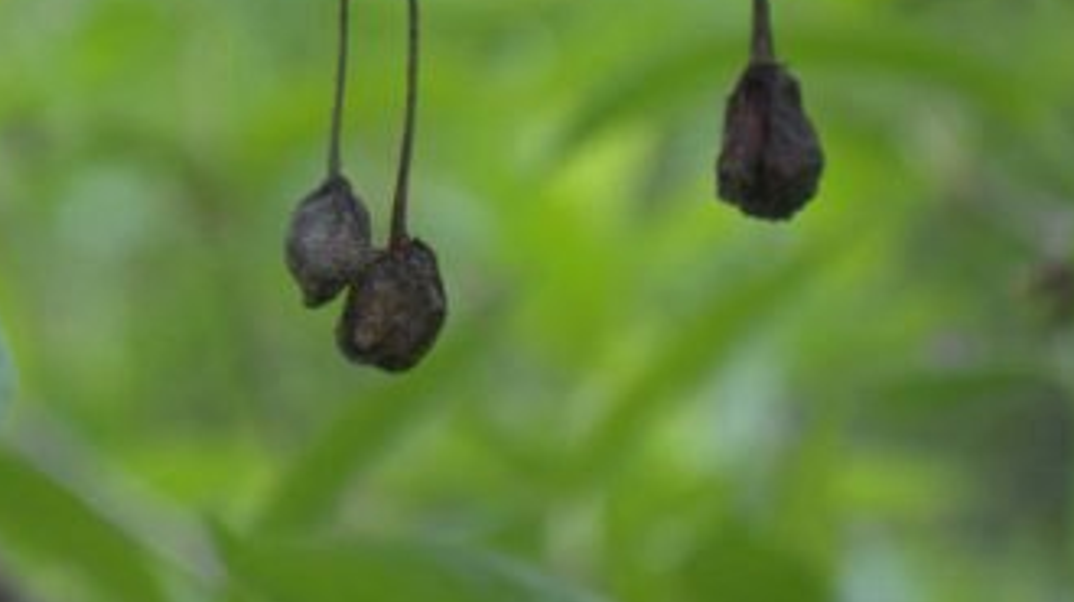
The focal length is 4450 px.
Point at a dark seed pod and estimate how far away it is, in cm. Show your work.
Location: (769, 144)
Endpoints: (766, 63), (772, 219)
Apparent size = √((772 − 766)² + (219 − 63)²) = 156 px
Real size ≈ 1.0 cm
Distance = focal length × real size ÷ apparent size = 4450 × 1.0 ÷ 156 = 28.5 cm
